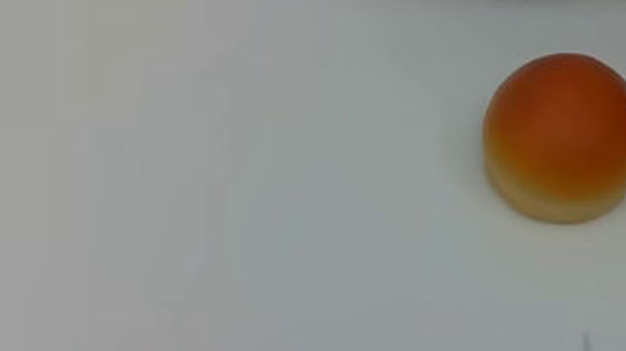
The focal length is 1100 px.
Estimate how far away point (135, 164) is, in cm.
46.7
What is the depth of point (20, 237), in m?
0.45
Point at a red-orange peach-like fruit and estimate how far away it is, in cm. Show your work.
Location: (565, 133)
Edge pixels: (564, 53), (564, 224)
Span in pixels = 224 - 53 = 171 px
Real span ≈ 6.9 cm
Depth = focal length · real span / span in pixels = 1100 · 6.9 / 171 = 44.4 cm
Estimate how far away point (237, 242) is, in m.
0.45
